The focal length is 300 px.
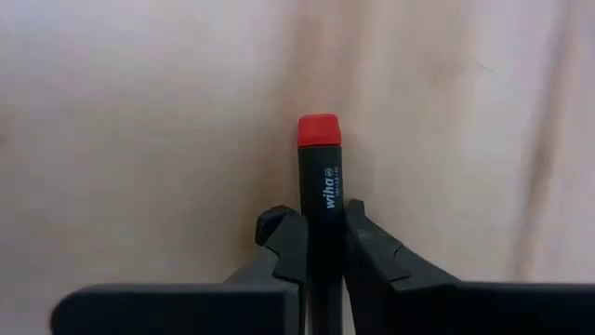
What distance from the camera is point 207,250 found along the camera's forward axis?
76mm

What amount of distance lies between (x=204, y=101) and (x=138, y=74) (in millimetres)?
16

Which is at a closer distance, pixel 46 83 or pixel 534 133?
pixel 46 83

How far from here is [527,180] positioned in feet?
0.306

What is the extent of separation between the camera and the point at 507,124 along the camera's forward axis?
0.090 m

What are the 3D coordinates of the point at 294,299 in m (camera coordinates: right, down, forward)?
(-0.001, 0.015, 0.035)

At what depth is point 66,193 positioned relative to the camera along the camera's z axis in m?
0.069

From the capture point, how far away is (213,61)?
0.236 feet

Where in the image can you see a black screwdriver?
(320, 190)

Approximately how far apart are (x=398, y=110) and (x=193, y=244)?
6.4cm

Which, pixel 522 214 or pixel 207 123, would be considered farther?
pixel 522 214

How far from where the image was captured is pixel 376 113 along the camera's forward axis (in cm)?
8.0

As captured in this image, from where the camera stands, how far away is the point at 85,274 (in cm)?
7.2

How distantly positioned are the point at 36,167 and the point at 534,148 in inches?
5.30

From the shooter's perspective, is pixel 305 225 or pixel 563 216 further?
pixel 563 216

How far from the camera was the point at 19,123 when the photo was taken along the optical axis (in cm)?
6.5

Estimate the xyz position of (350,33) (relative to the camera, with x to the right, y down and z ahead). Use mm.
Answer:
(13, -36, 79)
